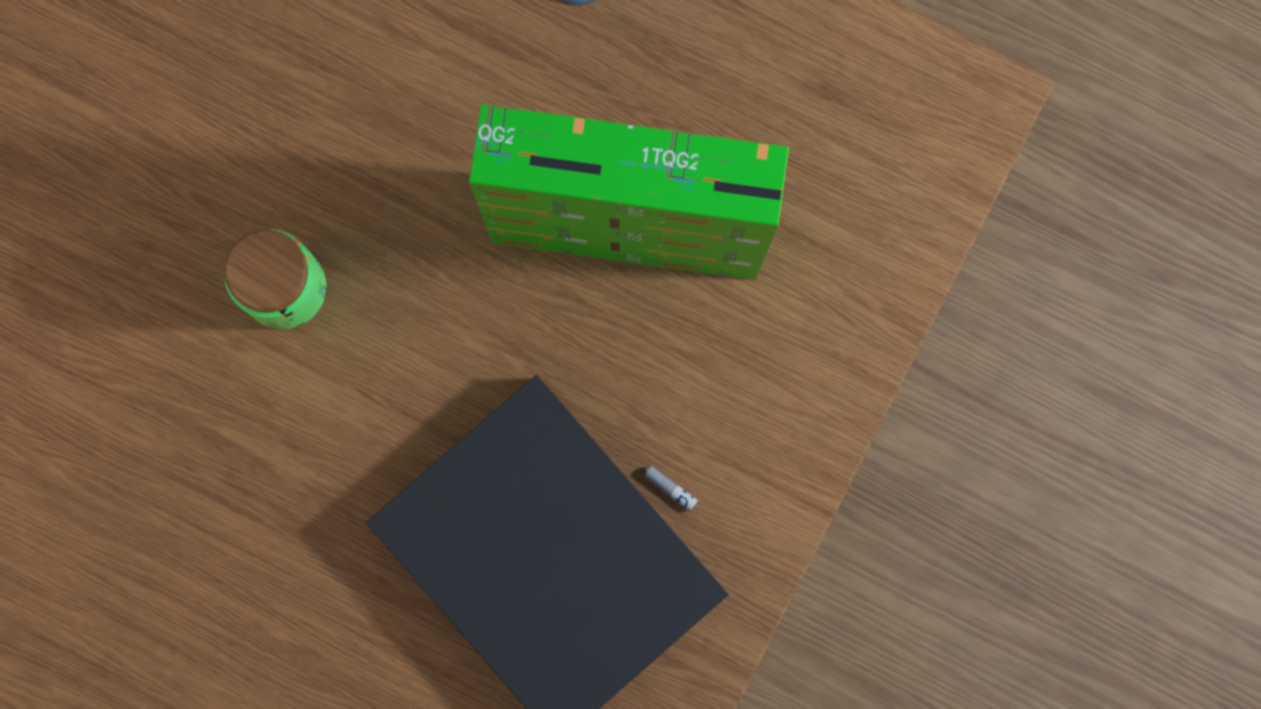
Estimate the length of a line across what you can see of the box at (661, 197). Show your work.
Physical size ≈ 20.2 cm
Endpoints: (471, 171), (779, 214)
Apparent size = sqrt((779 - 471)^2 + (214 - 171)^2) = 311 px
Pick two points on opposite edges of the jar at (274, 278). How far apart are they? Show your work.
Physical size ≈ 6.2 cm
Endpoints: (244, 309), (305, 248)
Apparent size = sqrt((305 - 244)^2 + (309 - 248)^2) = 86 px
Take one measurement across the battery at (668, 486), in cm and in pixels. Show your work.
Physical size ≈ 4.4 cm
Endpoints: (646, 470), (693, 505)
Apparent size = sqrt((693 - 646)^2 + (505 - 470)^2) = 59 px
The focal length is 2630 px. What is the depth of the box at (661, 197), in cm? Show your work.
Distance from the camera = focal length * physical size / apparent size = 2630 * 20.2 / 311 = 170.8 cm
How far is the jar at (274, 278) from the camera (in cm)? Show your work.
Distance from the camera = focal length * physical size / apparent size = 2630 * 6.2 / 86 = 189.6 cm
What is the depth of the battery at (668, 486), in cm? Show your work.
Distance from the camera = focal length * physical size / apparent size = 2630 * 4.4 / 59 = 196.1 cm
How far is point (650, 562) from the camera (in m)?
1.944
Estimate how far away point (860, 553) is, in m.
2.708
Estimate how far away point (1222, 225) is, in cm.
273.9
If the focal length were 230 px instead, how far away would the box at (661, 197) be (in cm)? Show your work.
Distance from the camera = focal length * physical size / apparent size = 230 * 20.2 / 311 = 14.9 cm
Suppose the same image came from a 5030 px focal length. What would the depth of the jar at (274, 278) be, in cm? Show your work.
Distance from the camera = focal length * physical size / apparent size = 5030 * 6.2 / 86 = 362.6 cm
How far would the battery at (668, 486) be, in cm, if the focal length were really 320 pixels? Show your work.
Distance from the camera = focal length * physical size / apparent size = 320 * 4.4 / 59 = 23.9 cm
